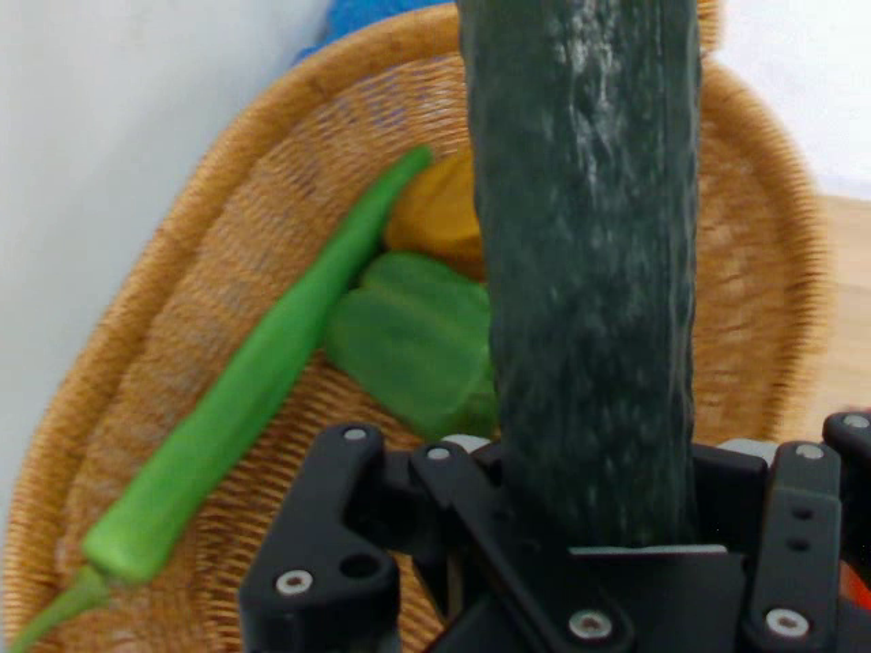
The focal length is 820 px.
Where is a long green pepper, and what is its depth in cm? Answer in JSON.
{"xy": [128, 544], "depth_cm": 31.4}
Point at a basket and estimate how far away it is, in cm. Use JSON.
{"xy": [276, 182], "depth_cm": 37.5}
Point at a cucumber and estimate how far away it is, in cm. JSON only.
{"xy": [581, 85], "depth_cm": 11.4}
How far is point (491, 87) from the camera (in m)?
0.12
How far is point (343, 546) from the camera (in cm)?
11.7
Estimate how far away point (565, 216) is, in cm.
11.8
